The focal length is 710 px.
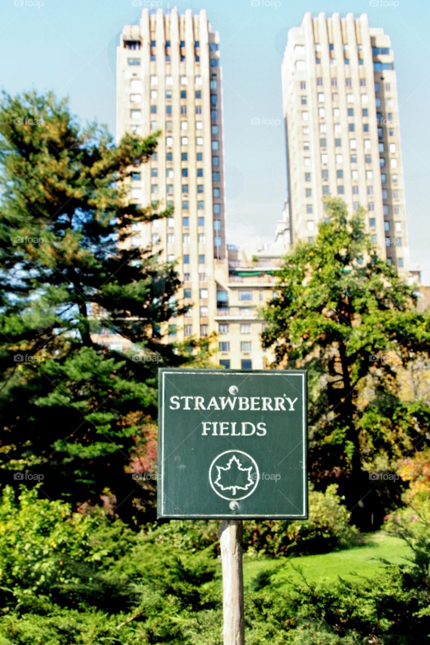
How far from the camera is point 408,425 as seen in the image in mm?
21574

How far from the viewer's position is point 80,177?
1934 centimetres

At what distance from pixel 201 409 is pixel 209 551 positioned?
4734mm

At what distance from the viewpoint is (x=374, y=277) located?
23417mm

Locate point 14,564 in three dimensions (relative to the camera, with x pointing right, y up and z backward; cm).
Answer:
(-286, -345, -1007)

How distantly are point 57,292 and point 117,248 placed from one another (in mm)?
2879

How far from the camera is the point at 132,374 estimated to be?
59.7ft

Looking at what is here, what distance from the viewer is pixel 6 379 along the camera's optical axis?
17271mm

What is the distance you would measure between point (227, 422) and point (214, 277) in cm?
7466

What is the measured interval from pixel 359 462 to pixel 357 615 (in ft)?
51.9

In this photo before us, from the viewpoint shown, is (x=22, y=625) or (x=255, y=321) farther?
(x=255, y=321)

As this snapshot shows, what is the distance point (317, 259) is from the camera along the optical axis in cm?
2392

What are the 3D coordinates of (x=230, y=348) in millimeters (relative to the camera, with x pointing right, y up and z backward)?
(1640, -2859, -76482)

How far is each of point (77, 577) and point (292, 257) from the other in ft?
57.4

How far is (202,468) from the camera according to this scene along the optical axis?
5.30 metres

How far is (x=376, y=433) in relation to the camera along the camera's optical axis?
21.7 m

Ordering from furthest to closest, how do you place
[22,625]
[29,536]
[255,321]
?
1. [255,321]
2. [29,536]
3. [22,625]

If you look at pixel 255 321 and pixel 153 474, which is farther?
pixel 255 321

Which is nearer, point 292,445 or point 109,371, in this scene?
point 292,445

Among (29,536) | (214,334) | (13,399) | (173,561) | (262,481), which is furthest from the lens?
(214,334)

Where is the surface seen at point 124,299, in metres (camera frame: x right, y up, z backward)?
(-2.34, 0.59, -18.15)

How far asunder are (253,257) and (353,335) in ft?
190

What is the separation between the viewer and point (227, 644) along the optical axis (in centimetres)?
529
